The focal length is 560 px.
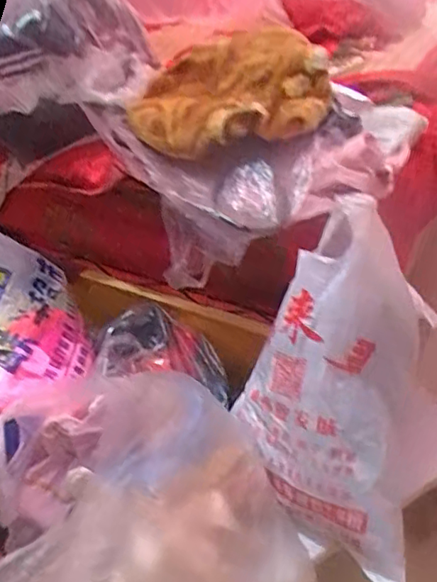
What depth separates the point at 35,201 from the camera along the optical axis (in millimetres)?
860

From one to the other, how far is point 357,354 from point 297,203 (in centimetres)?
19.4

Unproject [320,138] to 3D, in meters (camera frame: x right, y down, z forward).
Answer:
(0.124, -0.185, 0.674)

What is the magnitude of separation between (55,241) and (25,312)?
0.669 feet

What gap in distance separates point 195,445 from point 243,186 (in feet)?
0.97

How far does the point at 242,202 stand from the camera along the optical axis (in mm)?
644

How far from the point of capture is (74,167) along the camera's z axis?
788mm

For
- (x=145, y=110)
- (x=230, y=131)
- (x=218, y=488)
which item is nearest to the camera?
(x=218, y=488)

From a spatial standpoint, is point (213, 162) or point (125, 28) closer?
point (213, 162)

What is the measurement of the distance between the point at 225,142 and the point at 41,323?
0.32 m

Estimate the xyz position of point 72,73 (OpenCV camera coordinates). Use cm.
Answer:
(-19.7, -29.4, 75.9)

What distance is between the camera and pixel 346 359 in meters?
0.55

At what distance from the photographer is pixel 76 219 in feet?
2.73

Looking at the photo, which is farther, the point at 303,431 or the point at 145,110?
the point at 145,110

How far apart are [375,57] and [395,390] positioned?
0.73 metres

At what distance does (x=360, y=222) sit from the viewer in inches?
21.42

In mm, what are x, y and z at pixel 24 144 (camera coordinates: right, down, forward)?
(-282, -212, 817)

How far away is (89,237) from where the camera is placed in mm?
845

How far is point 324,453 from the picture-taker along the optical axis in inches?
21.13

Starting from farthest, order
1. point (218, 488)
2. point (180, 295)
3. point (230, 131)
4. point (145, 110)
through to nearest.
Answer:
point (180, 295) → point (145, 110) → point (230, 131) → point (218, 488)

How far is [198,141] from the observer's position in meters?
0.67

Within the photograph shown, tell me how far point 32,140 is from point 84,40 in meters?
0.16

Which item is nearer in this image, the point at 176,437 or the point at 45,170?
the point at 176,437
